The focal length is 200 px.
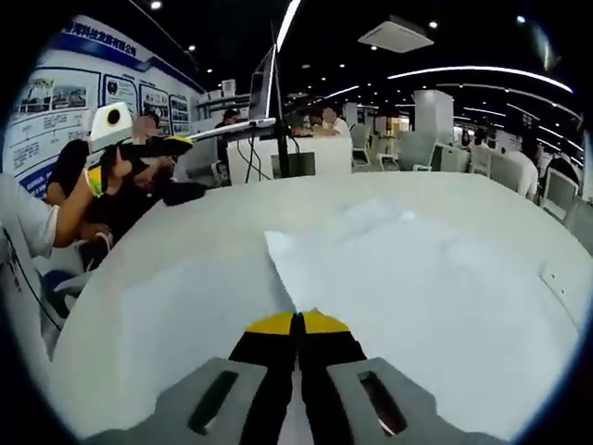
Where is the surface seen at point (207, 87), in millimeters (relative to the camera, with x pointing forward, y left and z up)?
(3989, 2478, 3818)

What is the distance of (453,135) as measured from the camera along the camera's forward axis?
4.32 meters

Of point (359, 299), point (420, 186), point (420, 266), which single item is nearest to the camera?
point (359, 299)

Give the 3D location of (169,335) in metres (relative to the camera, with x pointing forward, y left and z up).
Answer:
(0.101, 0.091, -0.079)

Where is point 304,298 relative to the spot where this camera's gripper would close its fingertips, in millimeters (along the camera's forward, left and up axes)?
(7, 6, 2)

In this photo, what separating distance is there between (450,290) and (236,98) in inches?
197.63

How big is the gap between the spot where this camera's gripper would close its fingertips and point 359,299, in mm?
34

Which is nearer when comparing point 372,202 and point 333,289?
point 333,289

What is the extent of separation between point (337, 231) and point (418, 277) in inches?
4.07

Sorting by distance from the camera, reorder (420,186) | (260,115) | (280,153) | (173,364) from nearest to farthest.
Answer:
(173,364) → (420,186) → (260,115) → (280,153)

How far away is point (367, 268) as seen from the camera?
0.522 ft

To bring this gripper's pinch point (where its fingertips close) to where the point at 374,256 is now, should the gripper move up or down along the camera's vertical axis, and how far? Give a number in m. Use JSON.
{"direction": "up", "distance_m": 0.026}

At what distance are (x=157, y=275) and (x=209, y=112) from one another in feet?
18.08

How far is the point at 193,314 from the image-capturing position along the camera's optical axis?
0.12 meters

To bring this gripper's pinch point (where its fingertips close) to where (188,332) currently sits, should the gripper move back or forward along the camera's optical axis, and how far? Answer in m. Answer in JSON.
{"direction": "back", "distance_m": 0.021}

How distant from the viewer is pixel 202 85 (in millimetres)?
3772

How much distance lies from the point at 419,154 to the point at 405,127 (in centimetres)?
419.4

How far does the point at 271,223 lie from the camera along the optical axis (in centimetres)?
24.3

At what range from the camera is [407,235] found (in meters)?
0.20

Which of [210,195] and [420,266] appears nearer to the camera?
[420,266]

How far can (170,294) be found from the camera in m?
0.14

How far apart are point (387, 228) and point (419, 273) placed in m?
0.08

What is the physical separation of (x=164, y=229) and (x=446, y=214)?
17.20 inches

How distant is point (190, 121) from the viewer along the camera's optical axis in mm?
3446

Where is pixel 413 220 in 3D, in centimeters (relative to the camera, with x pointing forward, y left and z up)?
(23.0, -15.8, 0.7)

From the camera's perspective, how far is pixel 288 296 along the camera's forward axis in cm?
13.8

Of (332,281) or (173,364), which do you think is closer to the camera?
(173,364)
